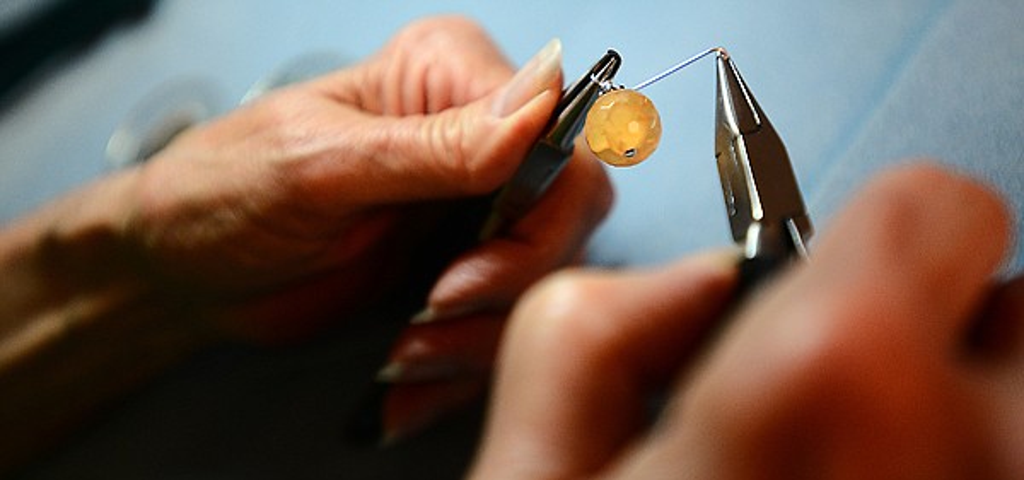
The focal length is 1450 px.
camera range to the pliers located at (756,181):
10 in
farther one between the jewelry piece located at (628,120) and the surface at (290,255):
the surface at (290,255)
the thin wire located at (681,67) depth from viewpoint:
12 in
